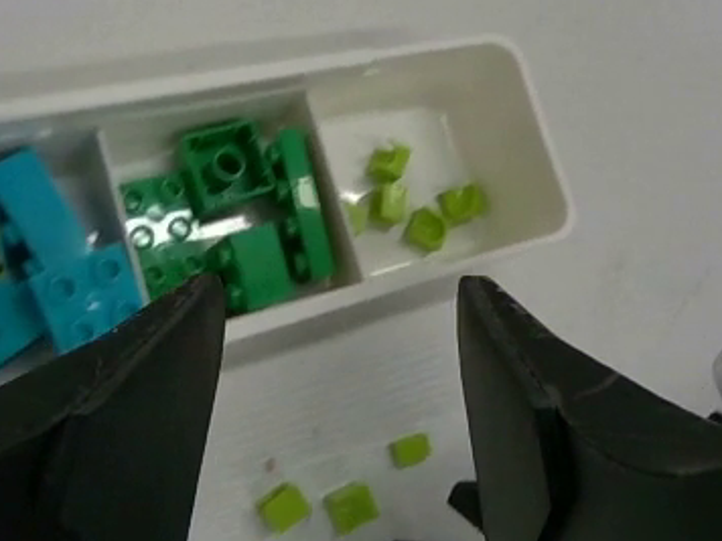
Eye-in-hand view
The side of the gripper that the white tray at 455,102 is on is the right.
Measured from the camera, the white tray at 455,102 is 402 mm away.
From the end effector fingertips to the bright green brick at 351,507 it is 215 mm.
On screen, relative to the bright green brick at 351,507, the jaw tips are higher.
